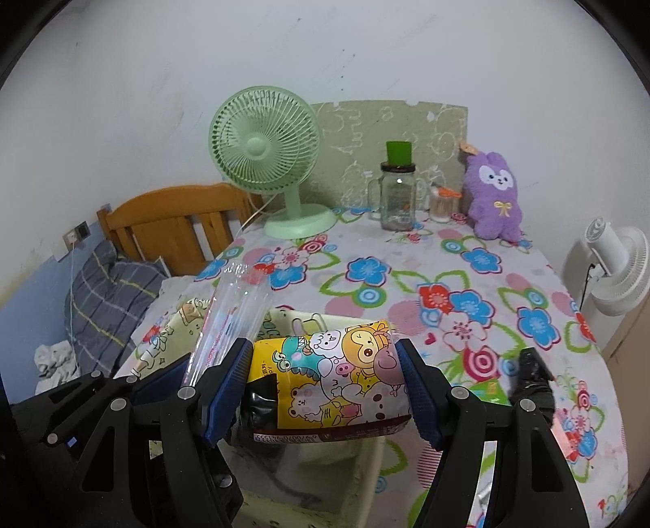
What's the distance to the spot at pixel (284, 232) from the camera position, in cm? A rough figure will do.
54
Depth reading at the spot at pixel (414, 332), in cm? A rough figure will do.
29
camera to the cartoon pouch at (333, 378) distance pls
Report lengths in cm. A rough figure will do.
10
